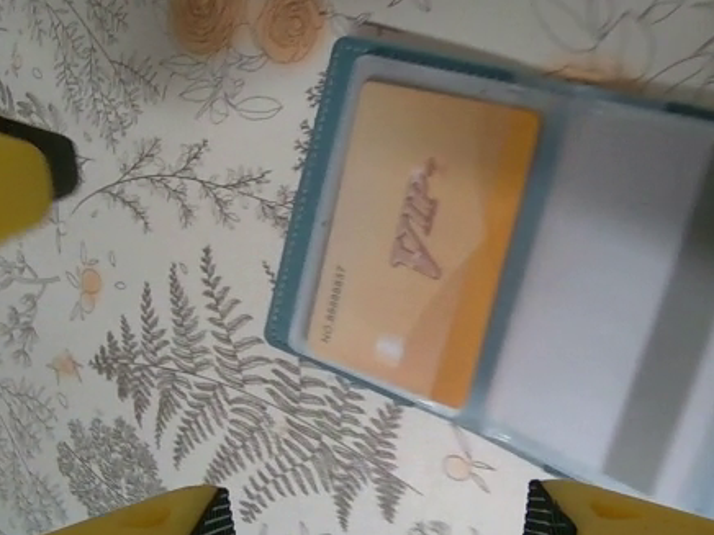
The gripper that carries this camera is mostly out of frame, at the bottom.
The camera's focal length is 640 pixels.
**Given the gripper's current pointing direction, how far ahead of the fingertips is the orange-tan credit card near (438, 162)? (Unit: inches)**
about 4 in

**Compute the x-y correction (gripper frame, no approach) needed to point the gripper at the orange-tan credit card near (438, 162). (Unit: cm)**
right: 2 cm, then up: 2 cm

